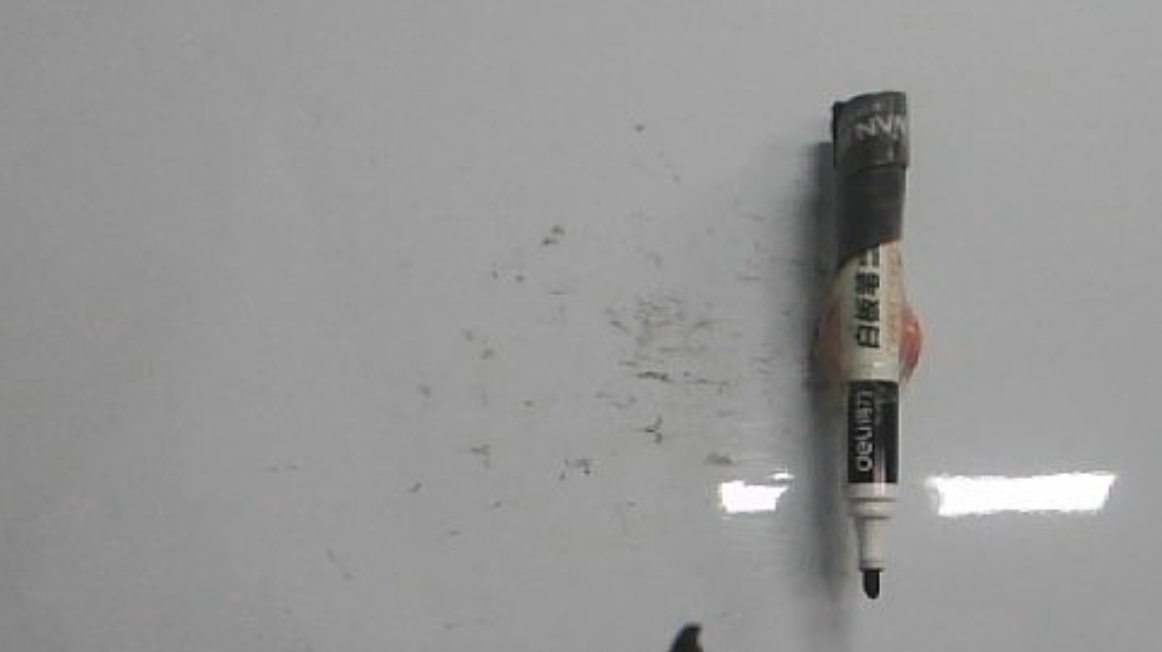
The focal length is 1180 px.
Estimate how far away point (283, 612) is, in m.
0.337
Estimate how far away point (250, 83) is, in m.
0.348
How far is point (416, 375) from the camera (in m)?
0.342
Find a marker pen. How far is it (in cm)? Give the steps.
Position in the image: (870, 146)
Opposite edges: (874, 95), (874, 597)
Apparent size = 597 - 95 = 502 px
Physical size ≈ 13.6 cm
Depth = focal length × physical size / apparent size = 1180 × 13.6 / 502 = 32.0 cm
